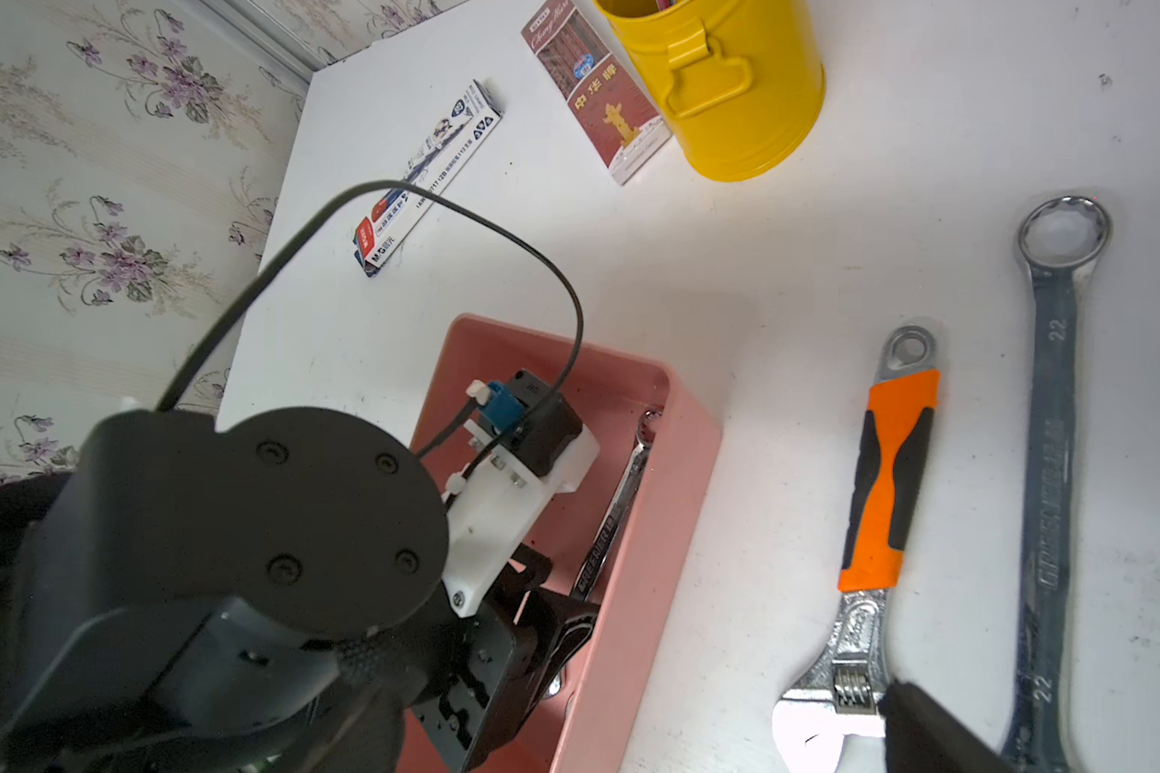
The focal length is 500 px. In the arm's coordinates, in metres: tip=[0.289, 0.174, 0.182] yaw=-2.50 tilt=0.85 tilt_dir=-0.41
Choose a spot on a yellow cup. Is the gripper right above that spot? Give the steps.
Yellow cup: pixel (724, 57)
Going straight down, the gripper lands at: (805, 623)
Offset right in the picture ≈ -0.002 m
Offset up in the picture ≈ 0.239 m
Picture right, in the arm's axes = (cos(yaw), sin(yaw)) = (cos(-2.50), sin(-2.50)) = (-0.801, -0.598)
Picture up, in the arm's axes = (-sin(yaw), cos(yaw)) = (0.598, -0.801)
Move = offset right × picture right + offset up × picture up = -0.002 × (-0.801, -0.598) + 0.239 × (0.598, -0.801) = (0.145, -0.190) m
Goal = tip + move = (0.289, 0.174) + (0.145, -0.190) = (0.434, -0.016) m
Distance to move = √(0.145² + (-0.190)²) = 0.239 m
Lined up (within 0.02 m)? 0.239 ≥ 0.02, so no
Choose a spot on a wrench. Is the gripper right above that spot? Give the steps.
Wrench: pixel (1064, 234)
Going straight down, the gripper lands at: (805, 623)
Offset right in the picture ≈ 0.123 m
Offset up in the picture ≈ 0.160 m
Picture right, in the arm's axes = (cos(yaw), sin(yaw)) = (cos(-2.50), sin(-2.50)) = (-0.801, -0.598)
Picture up, in the arm's axes = (-sin(yaw), cos(yaw)) = (0.598, -0.801)
Move = offset right × picture right + offset up × picture up = 0.123 × (-0.801, -0.598) + 0.160 × (0.598, -0.801) = (-0.003, -0.202) m
Goal = tip + move = (0.289, 0.174) + (-0.003, -0.202) = (0.286, -0.028) m
Distance to move = √((-0.003)² + (-0.202)²) = 0.202 m
Lined up (within 0.02 m)? 0.202 ≥ 0.02, so no
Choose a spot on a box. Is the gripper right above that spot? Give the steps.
Box: pixel (620, 119)
Going straight down, the gripper lands at: (805, 623)
Offset right in the picture ≈ -0.100 m
Offset up in the picture ≈ 0.311 m
Picture right, in the arm's axes = (cos(yaw), sin(yaw)) = (cos(-2.50), sin(-2.50)) = (-0.801, -0.598)
Picture up, in the arm's axes = (-sin(yaw), cos(yaw)) = (0.598, -0.801)
Move = offset right × picture right + offset up × picture up = -0.100 × (-0.801, -0.598) + 0.311 × (0.598, -0.801) = (0.266, -0.189) m
Goal = tip + move = (0.289, 0.174) + (0.266, -0.189) = (0.555, -0.015) m
Distance to move = √(0.266² + (-0.189)²) = 0.326 m
Lined up (within 0.02 m)? 0.326 ≥ 0.02, so no
